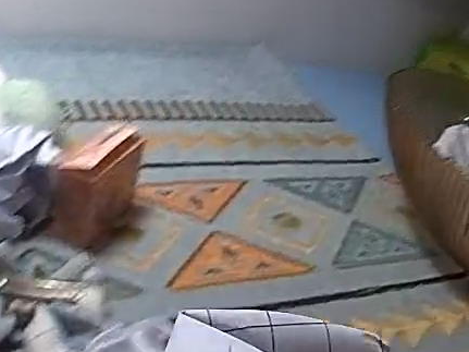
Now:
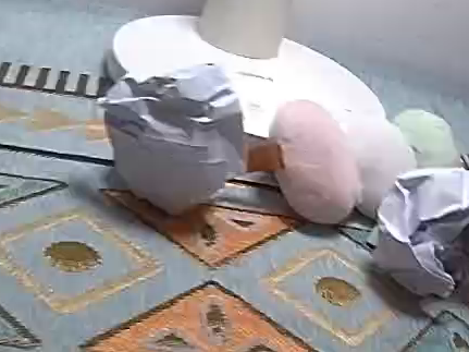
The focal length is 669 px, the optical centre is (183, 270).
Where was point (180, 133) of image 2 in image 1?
out of view
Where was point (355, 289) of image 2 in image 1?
out of view
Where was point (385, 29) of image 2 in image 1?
[27, 6]
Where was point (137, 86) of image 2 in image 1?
out of view
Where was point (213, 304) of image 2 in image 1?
out of view
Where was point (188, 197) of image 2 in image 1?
out of view
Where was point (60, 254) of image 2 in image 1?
out of view
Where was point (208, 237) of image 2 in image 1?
out of view
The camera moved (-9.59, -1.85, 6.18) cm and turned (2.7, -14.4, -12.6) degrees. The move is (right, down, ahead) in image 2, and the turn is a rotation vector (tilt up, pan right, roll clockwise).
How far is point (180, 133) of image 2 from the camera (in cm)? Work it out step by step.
Match in image 1: out of view, so can't triangulate
Estimated depth ≈ 23.2 cm
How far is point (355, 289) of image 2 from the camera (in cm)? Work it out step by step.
Match in image 1: out of view, so can't triangulate
Estimated depth ≈ 25.1 cm
